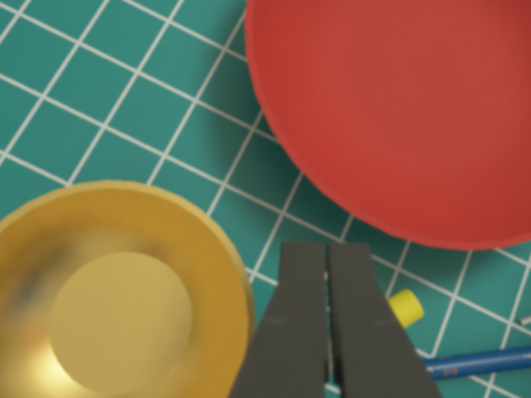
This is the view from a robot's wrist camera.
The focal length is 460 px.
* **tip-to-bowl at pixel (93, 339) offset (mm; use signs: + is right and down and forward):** [-92, 80, 50]
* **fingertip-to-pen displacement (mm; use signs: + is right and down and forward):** [82, 102, 60]
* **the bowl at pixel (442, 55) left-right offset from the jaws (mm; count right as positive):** 67
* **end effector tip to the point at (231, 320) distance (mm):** 91
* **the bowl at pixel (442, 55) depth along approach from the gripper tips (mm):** 155
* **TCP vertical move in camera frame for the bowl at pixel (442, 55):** up
